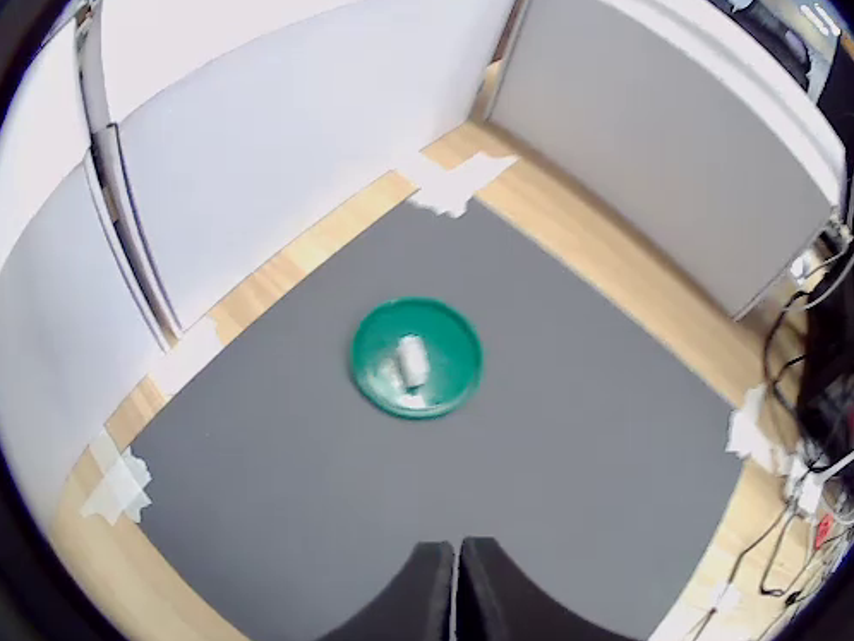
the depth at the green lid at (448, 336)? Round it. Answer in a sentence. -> Along the camera's viewing axis, the green lid at (448, 336) is 33 cm out.
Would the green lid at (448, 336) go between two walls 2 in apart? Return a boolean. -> False
